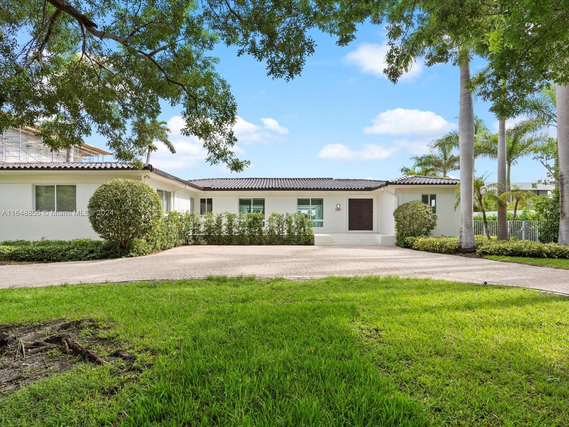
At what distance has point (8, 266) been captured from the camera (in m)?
9.17

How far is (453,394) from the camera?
8.02 ft

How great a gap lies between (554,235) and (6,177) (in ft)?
85.9

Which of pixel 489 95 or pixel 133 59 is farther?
pixel 133 59

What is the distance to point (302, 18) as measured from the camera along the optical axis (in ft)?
14.8

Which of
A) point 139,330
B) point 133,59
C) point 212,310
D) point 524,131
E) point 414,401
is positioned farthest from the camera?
point 524,131

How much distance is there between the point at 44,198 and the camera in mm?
13688

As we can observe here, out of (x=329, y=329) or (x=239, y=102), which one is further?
(x=239, y=102)

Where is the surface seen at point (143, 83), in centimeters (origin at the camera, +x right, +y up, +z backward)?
(-271, 251, -564)

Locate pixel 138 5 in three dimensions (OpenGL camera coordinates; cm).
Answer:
(-256, 363, -511)

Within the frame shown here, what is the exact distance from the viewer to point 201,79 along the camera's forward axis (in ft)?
18.4

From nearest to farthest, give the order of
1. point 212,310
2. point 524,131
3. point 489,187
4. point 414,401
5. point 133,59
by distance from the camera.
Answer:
1. point 414,401
2. point 212,310
3. point 133,59
4. point 489,187
5. point 524,131

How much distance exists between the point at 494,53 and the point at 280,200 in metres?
16.4

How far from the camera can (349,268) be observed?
8.78 metres

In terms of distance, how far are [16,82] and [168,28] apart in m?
2.60

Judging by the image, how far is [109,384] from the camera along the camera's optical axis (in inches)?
101

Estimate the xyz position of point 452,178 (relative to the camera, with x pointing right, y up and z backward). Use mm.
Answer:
(10184, 2106, -17781)

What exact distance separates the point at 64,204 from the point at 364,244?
1522cm

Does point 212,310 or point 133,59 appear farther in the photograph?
point 133,59

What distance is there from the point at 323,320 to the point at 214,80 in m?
4.85

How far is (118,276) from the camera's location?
24.7 ft

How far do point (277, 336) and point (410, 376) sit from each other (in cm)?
147

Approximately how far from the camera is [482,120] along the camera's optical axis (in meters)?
24.5
